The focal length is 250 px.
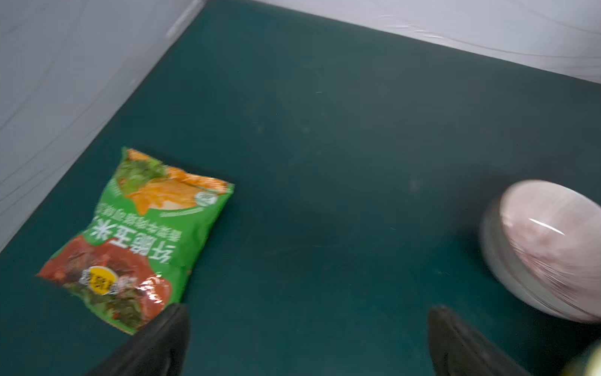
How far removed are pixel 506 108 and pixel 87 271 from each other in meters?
0.554

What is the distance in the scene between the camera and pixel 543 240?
24.9 centimetres

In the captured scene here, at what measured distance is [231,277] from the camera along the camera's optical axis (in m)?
0.258

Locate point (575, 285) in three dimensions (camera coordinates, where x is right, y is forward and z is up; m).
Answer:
(0.247, 0.221, -0.082)

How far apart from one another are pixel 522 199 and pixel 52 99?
530 millimetres

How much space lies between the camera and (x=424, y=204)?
0.295 meters

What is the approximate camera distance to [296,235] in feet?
0.910

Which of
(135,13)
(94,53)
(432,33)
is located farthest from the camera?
(432,33)

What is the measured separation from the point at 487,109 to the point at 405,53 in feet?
0.526

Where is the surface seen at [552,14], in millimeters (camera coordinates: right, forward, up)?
(404, 377, 260)

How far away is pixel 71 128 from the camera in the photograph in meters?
0.331

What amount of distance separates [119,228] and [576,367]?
0.391m

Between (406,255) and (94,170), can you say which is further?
(94,170)

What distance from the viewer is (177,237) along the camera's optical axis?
23.6 centimetres

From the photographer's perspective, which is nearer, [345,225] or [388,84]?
[345,225]

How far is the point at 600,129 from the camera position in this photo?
36.3 cm

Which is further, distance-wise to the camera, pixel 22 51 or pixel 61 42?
pixel 61 42

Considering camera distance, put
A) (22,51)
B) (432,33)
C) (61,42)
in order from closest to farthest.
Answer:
(22,51)
(61,42)
(432,33)

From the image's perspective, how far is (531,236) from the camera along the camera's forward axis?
9.89 inches

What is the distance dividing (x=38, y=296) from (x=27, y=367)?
0.054 meters

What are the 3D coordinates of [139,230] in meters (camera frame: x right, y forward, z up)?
(-0.145, 0.234, -0.035)

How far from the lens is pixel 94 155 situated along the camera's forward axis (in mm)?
318

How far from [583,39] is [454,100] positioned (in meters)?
0.247
